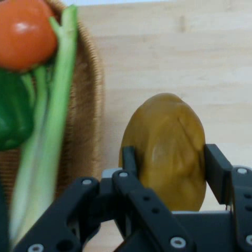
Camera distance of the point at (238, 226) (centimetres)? 10.1 centimetres
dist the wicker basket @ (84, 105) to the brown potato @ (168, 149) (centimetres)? 22.4 centimetres
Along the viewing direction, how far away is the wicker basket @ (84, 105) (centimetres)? 38.6 centimetres
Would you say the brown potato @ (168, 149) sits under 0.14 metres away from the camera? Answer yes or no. no
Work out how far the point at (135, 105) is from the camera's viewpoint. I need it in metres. 0.398 metres
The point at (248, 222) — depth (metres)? 0.103 metres
